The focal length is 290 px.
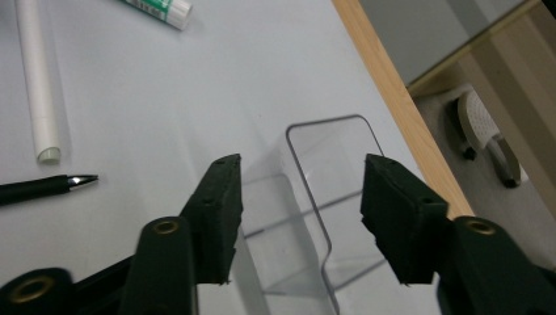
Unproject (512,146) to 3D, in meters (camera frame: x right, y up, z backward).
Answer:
(0.956, 0.044, -1.151)

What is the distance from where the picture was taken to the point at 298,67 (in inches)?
12.41

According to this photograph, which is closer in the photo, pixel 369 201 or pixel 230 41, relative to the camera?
pixel 369 201

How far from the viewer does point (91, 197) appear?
18.3 cm

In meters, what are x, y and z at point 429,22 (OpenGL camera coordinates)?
(0.663, 0.586, -1.234)

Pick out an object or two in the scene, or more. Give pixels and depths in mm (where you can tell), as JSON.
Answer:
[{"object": "glue stick", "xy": [160, 7]}, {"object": "clear plastic holder", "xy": [321, 197]}, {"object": "tube", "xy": [39, 84], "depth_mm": 186}]

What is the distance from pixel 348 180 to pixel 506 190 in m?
1.923

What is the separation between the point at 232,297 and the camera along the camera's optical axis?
198 millimetres

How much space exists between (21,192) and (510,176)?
7.032 ft

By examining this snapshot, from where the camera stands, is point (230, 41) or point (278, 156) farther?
point (230, 41)

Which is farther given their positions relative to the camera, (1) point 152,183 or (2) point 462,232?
(1) point 152,183

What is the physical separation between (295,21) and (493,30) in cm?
113.8

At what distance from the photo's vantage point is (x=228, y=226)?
0.079 metres

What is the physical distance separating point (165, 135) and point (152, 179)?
0.119 feet

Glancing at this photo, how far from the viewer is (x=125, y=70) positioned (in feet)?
0.739

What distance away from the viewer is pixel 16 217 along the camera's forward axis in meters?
0.163

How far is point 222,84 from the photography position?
0.858 feet

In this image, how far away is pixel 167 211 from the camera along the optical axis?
200mm
